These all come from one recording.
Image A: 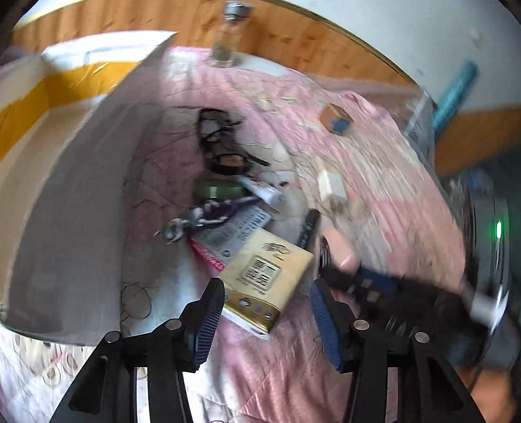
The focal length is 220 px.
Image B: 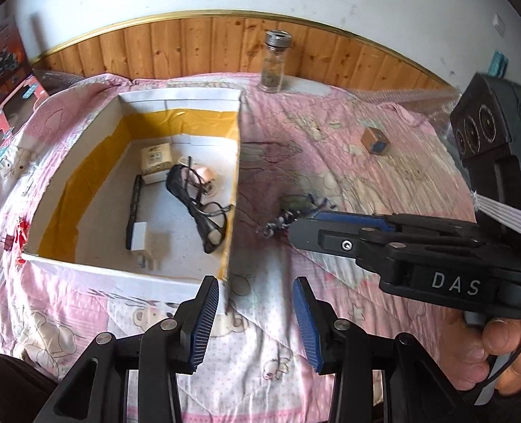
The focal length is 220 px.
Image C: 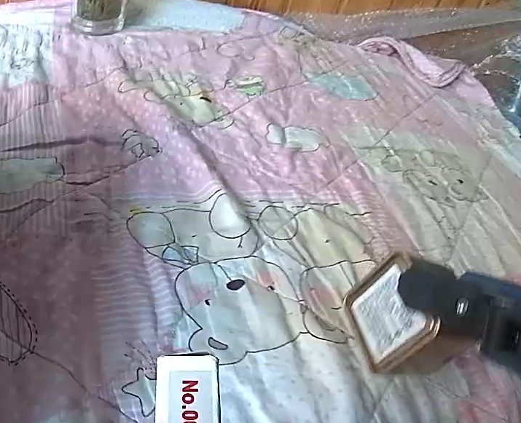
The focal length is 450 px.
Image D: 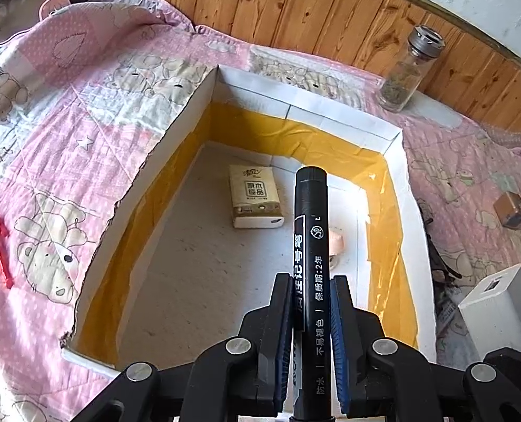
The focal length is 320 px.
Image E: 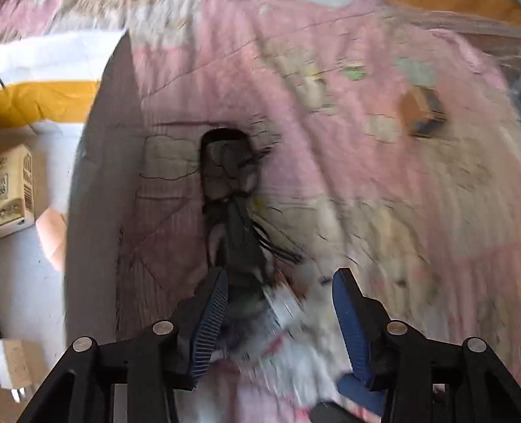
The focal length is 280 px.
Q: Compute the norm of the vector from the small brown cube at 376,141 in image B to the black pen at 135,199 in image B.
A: About 50.0 cm.
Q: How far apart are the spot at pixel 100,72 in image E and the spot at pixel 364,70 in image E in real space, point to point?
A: ~32.8 cm
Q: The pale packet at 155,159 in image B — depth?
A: I'd say 33.8 cm.
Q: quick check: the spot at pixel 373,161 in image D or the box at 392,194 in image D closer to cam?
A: Looks like the box at 392,194 in image D.
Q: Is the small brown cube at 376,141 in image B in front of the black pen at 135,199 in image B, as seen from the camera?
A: No
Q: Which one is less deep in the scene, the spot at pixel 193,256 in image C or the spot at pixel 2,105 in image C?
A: Looks like the spot at pixel 193,256 in image C.
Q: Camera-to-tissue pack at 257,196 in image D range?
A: Roughly 35.3 cm from the viewpoint.
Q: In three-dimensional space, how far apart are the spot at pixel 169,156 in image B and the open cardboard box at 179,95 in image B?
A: ~10.4 cm
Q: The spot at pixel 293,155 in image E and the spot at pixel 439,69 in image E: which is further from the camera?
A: The spot at pixel 439,69 in image E is more distant.
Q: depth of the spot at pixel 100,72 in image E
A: The camera is 15.6 cm from the spot at pixel 100,72 in image E.
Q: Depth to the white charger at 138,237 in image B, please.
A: I'd say 25.4 cm.
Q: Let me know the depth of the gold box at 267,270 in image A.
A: Approximately 15.9 cm.
